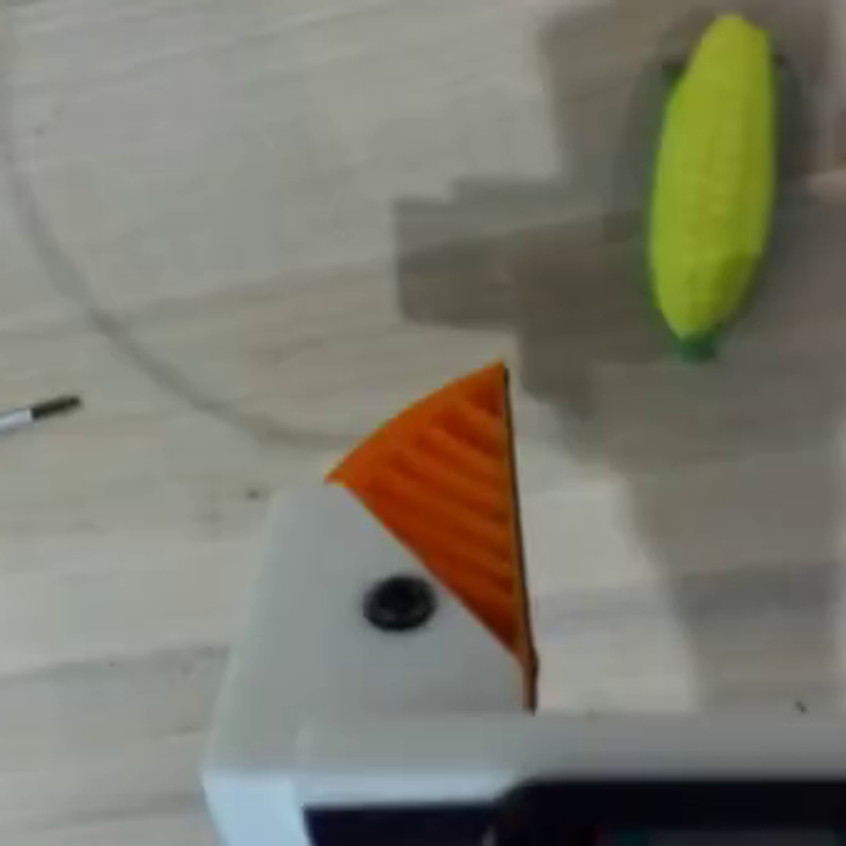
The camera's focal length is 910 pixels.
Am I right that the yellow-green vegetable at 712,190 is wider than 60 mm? No
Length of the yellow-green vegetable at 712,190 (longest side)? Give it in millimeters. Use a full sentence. The true length of the yellow-green vegetable at 712,190, not its pixel size, is 91 mm.
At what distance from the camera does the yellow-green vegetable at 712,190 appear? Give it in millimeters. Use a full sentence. The distance between the lens and the yellow-green vegetable at 712,190 is 239 mm.
